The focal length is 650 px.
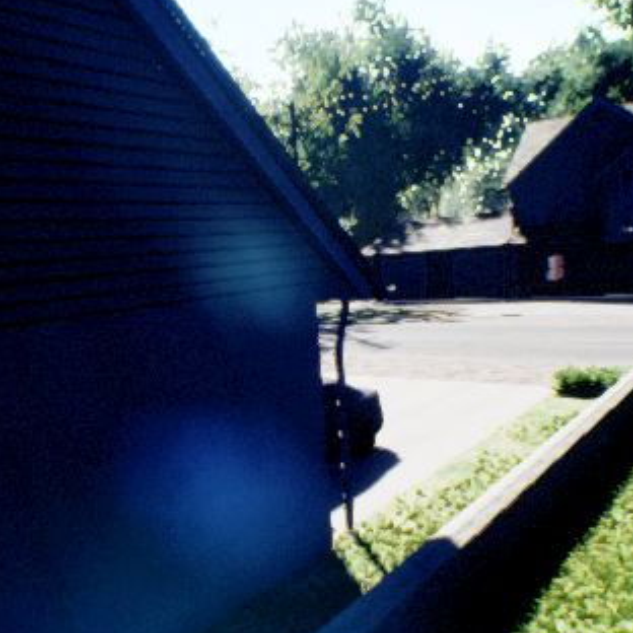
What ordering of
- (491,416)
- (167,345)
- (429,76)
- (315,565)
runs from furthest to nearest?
(429,76) > (491,416) > (315,565) > (167,345)

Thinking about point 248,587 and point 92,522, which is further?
point 248,587

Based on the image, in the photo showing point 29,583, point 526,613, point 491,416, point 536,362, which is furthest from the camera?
point 536,362

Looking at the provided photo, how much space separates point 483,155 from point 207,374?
75898 mm

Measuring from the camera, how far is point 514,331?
1101 inches

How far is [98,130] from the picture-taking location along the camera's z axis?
5599mm

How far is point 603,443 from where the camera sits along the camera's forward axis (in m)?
11.7

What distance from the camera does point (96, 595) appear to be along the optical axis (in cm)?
545

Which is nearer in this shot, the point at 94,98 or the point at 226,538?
the point at 94,98

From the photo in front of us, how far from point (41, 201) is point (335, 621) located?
4229 millimetres

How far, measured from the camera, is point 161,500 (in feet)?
20.0

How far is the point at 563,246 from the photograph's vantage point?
42.0 metres

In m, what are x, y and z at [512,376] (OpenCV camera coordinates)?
(5.31, 1.76, 18.75)

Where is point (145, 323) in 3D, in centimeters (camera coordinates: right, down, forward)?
(-164, 8, 598)

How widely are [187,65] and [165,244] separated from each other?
1.61 meters

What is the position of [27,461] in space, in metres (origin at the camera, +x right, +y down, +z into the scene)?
(-2.35, 1.18, 4.94)

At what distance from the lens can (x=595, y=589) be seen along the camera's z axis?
7.19 meters

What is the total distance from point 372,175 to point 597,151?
107ft

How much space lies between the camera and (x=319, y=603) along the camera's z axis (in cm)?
695

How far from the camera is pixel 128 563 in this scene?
18.9ft

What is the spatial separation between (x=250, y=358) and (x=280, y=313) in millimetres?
746

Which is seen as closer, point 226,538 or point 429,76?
point 226,538

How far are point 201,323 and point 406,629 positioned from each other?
3513 mm
